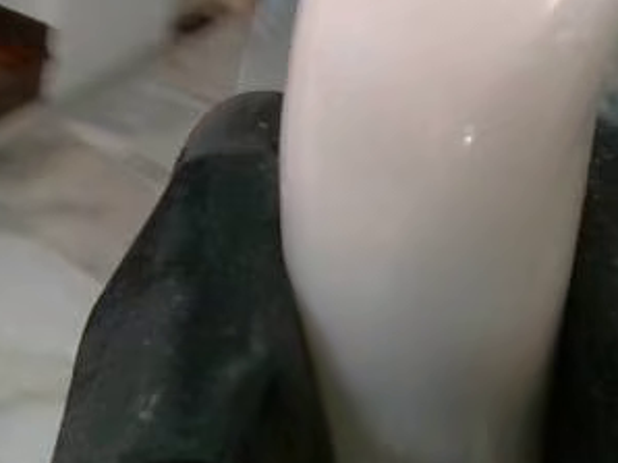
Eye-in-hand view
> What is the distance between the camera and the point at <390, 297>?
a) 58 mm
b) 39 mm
a) 58 mm
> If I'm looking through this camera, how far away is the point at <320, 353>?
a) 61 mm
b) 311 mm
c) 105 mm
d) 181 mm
a) 61 mm
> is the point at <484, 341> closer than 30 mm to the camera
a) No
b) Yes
a) No
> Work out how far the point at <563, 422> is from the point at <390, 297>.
15 mm
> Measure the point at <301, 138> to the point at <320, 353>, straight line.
15 mm
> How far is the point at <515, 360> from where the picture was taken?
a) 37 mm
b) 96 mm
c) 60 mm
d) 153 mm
c) 60 mm
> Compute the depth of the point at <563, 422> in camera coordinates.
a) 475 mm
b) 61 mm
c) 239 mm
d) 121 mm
b) 61 mm
